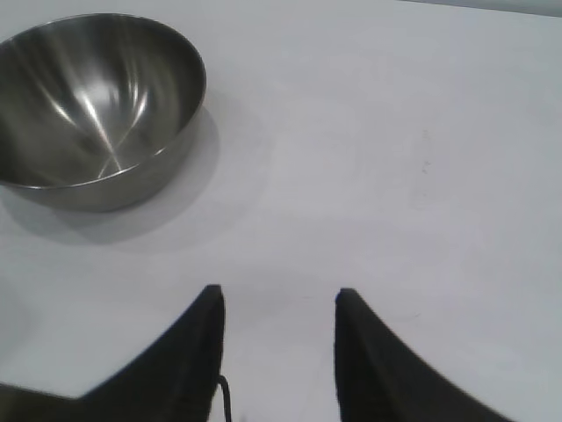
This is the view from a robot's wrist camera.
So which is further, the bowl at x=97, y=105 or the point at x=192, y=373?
bowl at x=97, y=105
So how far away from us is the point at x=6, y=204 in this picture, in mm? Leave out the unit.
313
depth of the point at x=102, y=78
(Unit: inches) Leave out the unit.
14
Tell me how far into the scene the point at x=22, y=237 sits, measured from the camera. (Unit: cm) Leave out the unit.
30
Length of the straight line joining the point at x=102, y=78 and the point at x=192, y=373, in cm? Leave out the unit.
32
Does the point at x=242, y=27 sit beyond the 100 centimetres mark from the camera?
No
